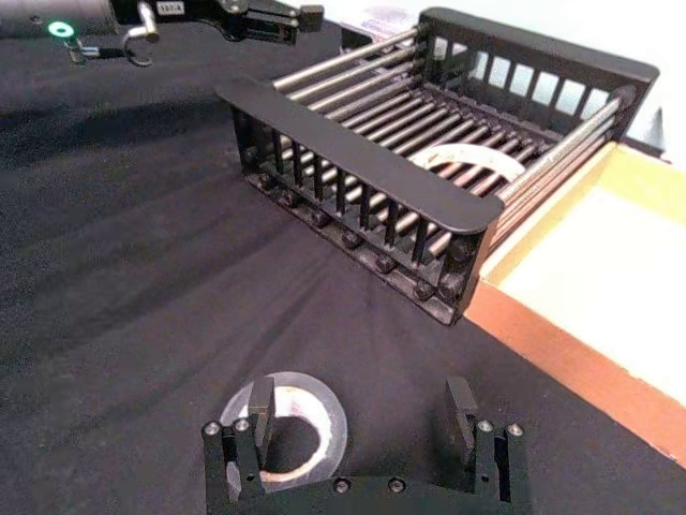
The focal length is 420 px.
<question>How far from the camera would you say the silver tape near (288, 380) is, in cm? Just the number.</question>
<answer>20.7</answer>
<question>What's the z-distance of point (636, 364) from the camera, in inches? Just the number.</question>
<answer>9.4</answer>
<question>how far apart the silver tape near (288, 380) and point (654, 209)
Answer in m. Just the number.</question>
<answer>0.316</answer>
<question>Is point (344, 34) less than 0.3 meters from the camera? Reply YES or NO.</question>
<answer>NO</answer>
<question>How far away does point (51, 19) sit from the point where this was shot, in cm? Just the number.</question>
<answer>28.3</answer>
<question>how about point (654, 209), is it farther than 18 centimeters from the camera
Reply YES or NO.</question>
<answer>YES</answer>
